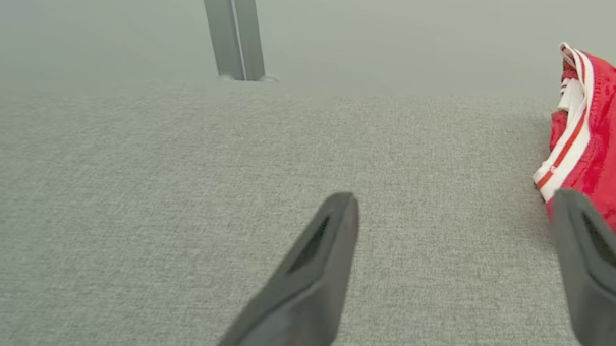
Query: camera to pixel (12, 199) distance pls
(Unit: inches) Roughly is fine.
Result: around 13 in
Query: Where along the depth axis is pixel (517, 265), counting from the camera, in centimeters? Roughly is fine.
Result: around 25 cm
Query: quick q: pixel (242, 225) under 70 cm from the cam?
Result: yes
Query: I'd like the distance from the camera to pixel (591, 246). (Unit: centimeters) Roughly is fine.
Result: around 8 cm
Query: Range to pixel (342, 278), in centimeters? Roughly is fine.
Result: around 9 cm
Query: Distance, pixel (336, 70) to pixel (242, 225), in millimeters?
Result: around 570 mm
